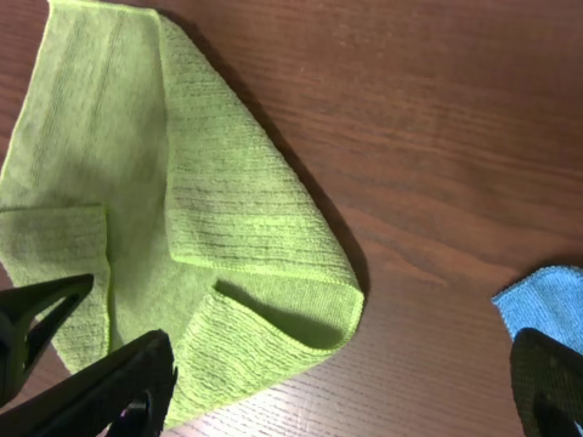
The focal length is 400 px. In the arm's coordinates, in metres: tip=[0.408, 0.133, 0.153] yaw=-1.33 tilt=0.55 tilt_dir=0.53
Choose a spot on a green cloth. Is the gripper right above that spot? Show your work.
Green cloth: at (150, 198)
Where the gripper would land: (382, 296)
Error right in the picture ≈ -0.167 m
Error up in the picture ≈ 0.067 m
Picture right, in the arm's axes = (cos(yaw), sin(yaw)) = (cos(-1.33), sin(-1.33)) = (0.238, -0.971)
Picture up, in the arm's axes = (-sin(yaw), cos(yaw)) = (0.971, 0.238)
Move = error right * picture right + error up * picture up = -0.167 * (0.238, -0.971) + 0.067 * (0.971, 0.238) = (0.025, 0.178) m
Goal = tip + move = (0.408, 0.133) + (0.025, 0.178) = (0.433, 0.311) m
Distance to move = sqrt(0.025^2 + 0.178^2) = 0.180 m
Lined up (within 0.02 m)? 0.180 >= 0.02, so no
